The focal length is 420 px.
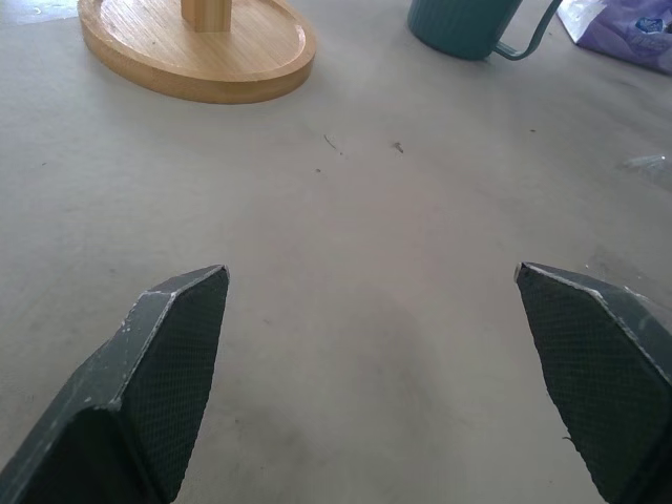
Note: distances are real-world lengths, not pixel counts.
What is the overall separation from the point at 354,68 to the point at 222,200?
0.533ft

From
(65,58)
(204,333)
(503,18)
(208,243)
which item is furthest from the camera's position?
(503,18)

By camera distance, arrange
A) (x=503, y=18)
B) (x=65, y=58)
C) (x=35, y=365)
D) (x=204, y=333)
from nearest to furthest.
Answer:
1. (x=204, y=333)
2. (x=35, y=365)
3. (x=65, y=58)
4. (x=503, y=18)

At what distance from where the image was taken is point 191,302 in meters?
0.080

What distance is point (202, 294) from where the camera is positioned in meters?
0.085

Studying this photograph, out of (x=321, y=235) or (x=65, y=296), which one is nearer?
(x=65, y=296)

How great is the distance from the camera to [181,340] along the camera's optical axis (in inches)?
2.93

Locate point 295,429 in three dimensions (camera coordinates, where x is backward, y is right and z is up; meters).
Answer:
(-0.122, -0.012, -0.052)

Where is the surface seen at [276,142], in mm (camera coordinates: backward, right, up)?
(-210, -30, 57)

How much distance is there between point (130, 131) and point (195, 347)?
0.475 feet

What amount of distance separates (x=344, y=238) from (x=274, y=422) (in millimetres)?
83

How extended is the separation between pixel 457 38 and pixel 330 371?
0.305 m

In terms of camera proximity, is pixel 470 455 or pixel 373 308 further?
pixel 373 308

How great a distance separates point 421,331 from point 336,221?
2.42 inches

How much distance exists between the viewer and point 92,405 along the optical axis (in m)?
0.056

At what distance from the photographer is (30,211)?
0.148 meters

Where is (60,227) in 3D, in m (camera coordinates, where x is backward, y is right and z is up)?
(-0.147, -0.099, 0.010)

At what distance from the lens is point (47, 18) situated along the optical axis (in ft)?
0.740

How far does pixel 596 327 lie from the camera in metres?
0.071

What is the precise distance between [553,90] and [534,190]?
164 mm

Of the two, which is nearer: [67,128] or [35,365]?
[35,365]

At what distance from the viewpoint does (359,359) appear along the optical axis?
143 mm

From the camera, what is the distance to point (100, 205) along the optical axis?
157mm
